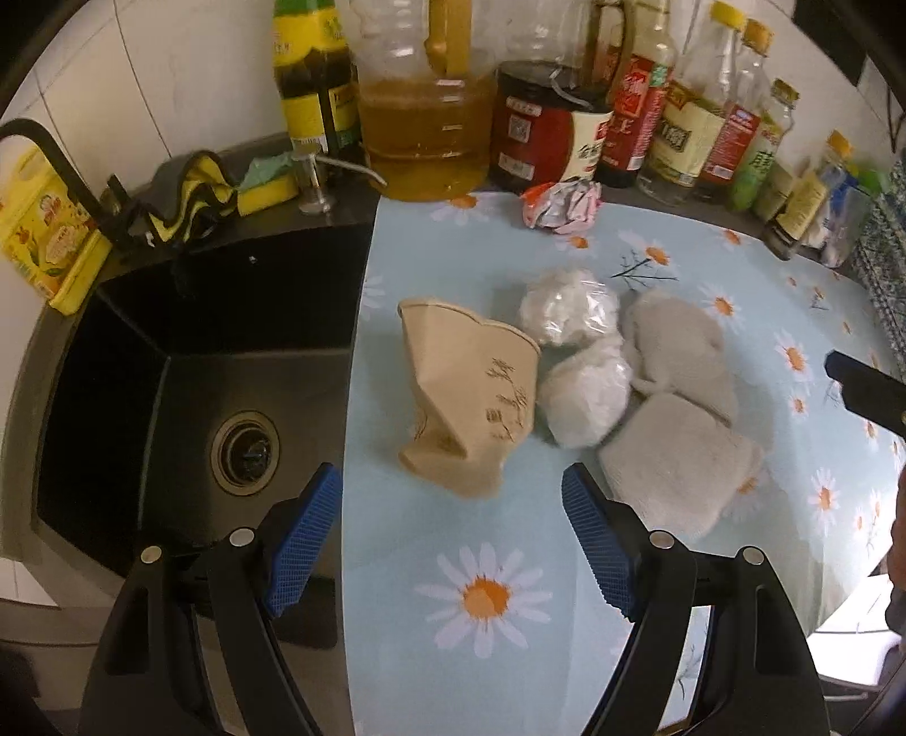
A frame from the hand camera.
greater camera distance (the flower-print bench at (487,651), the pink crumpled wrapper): The pink crumpled wrapper.
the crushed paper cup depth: 143 mm.
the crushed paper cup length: 80 mm.
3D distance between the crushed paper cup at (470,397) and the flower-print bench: 133 mm.
